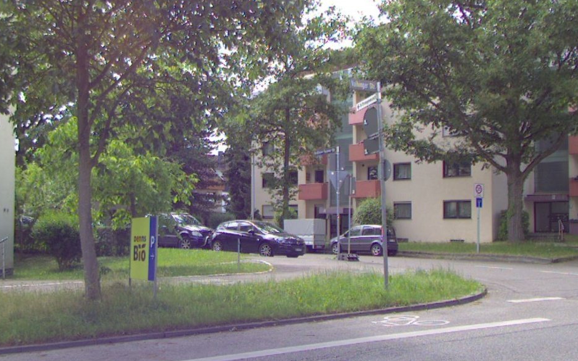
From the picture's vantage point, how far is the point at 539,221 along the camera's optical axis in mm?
45401

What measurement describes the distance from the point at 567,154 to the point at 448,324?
127 ft

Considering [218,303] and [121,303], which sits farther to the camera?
[218,303]

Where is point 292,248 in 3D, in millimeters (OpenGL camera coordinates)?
(63, -2508, -23405)

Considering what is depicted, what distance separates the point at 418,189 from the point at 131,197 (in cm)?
3063

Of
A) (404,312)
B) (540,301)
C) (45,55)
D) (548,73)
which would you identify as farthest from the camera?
(548,73)

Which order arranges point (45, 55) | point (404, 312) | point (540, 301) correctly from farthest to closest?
point (540, 301) > point (404, 312) > point (45, 55)

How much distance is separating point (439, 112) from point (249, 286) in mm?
28984

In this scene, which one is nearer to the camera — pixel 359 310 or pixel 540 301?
pixel 359 310

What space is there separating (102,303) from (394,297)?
17.9ft

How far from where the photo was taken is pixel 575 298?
42.0 feet

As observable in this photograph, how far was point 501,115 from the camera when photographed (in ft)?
112

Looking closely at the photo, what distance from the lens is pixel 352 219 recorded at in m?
43.7

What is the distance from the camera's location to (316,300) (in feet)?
34.4

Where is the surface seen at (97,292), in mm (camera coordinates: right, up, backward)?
(-2935, -1653, -8960)

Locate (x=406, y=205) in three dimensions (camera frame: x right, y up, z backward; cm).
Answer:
(816, -176, -4549)

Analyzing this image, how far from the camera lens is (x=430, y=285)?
1285cm

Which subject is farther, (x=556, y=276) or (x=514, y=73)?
(x=514, y=73)

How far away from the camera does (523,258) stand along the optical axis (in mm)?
24486

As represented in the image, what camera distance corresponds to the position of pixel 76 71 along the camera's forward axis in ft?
29.9

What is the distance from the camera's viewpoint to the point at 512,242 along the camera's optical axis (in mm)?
31588

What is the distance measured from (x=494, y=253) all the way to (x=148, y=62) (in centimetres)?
2037

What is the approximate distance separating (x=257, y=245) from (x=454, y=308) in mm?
12939
